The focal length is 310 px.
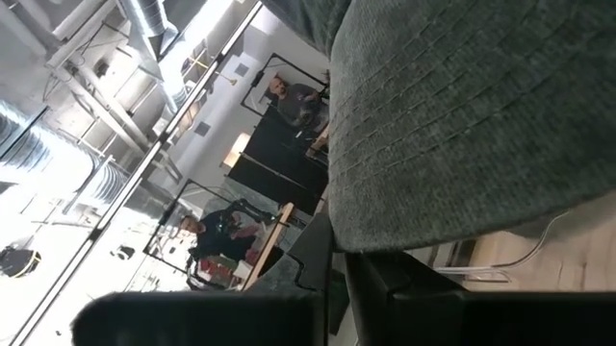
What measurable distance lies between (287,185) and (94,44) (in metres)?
2.284

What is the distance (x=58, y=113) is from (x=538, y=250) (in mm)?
3355

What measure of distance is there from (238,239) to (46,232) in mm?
1711

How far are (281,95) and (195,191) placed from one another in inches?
58.15

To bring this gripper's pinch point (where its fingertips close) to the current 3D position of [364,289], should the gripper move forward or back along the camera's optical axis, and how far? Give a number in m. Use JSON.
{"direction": "back", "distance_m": 0.032}

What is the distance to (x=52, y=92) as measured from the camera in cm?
250.3

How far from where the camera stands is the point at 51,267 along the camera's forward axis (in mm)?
2922

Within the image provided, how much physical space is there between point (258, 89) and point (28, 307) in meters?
3.130

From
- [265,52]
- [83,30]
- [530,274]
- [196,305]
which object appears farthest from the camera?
[265,52]

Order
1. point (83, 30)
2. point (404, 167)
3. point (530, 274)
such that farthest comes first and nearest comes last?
point (83, 30)
point (530, 274)
point (404, 167)

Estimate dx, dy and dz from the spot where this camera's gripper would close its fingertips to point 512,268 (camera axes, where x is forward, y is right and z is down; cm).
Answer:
(24.1, 22.0, 8.6)

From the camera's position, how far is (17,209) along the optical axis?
8.223 ft

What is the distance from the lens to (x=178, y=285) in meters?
3.270

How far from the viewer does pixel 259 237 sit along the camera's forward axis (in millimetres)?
3044

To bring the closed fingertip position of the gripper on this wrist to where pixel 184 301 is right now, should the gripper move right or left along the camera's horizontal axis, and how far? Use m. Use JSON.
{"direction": "left", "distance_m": 0.024}

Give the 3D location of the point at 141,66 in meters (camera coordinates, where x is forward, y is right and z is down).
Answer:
(3.292, -1.788, -1.165)

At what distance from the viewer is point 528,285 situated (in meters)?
0.321

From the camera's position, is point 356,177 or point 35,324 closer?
point 356,177

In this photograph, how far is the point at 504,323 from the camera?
0.119ft

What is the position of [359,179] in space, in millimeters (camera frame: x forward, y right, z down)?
(95, 15, 1)

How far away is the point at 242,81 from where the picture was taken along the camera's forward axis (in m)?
3.957

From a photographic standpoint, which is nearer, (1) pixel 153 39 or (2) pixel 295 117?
(1) pixel 153 39

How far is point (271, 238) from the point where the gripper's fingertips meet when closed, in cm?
271.4

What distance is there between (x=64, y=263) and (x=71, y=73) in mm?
1824

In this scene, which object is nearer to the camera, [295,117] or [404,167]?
[404,167]

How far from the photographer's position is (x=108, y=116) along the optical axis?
122.95 inches

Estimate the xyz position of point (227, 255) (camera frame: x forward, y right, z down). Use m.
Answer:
(3.002, -0.793, 0.764)
